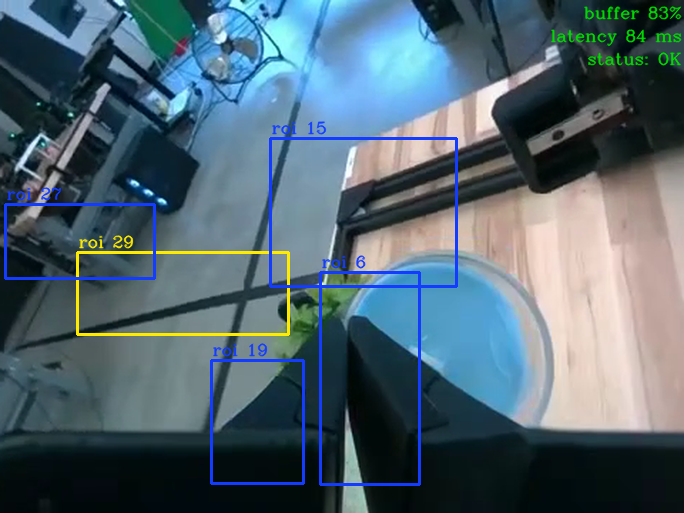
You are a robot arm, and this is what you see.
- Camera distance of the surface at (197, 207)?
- 3.58 meters.
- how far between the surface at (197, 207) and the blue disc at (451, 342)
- 3.67 meters.
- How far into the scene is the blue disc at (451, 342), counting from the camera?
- 0.13 meters.
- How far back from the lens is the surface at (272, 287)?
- 2.41 meters.
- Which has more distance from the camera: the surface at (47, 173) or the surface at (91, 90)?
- The surface at (91, 90).
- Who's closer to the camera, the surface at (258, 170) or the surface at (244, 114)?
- The surface at (258, 170).
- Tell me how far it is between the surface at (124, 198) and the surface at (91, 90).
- 0.97 meters.
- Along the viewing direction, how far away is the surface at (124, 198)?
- 4.03 meters.
